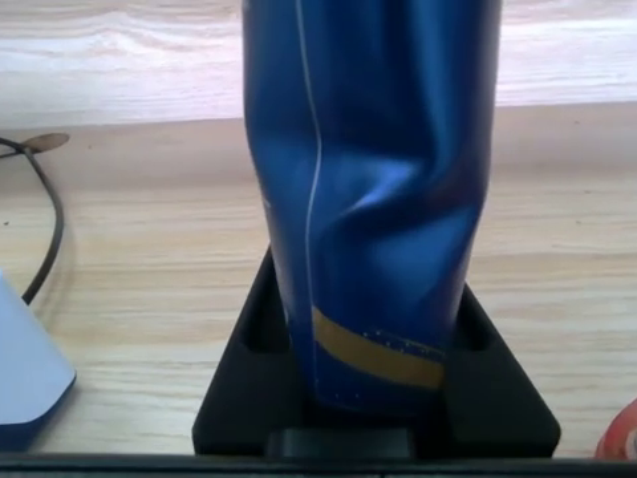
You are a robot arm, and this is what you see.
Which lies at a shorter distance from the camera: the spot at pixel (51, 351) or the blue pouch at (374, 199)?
the blue pouch at (374, 199)

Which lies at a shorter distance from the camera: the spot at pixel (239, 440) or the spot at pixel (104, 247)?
the spot at pixel (239, 440)

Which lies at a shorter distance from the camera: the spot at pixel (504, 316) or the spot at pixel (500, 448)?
the spot at pixel (500, 448)

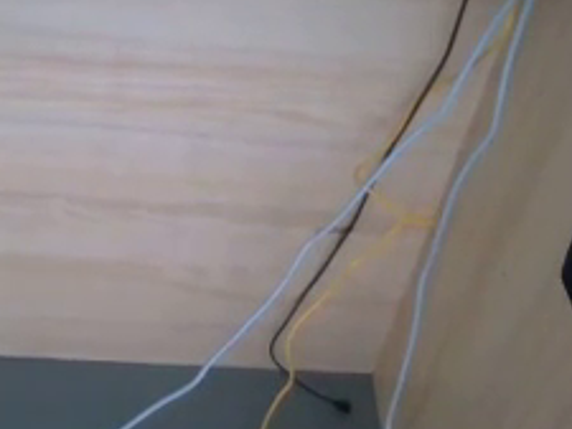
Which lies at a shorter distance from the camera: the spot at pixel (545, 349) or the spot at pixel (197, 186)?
the spot at pixel (545, 349)

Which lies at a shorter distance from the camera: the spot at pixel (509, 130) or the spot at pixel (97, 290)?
the spot at pixel (509, 130)

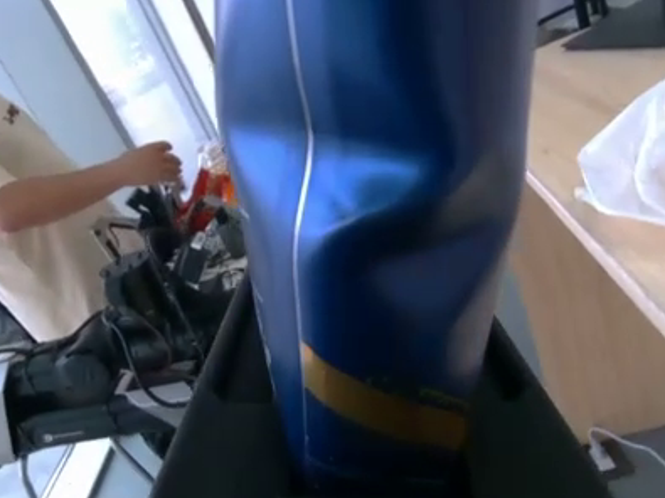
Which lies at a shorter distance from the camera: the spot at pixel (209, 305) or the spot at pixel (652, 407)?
the spot at pixel (209, 305)

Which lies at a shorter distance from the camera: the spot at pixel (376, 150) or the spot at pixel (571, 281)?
the spot at pixel (376, 150)

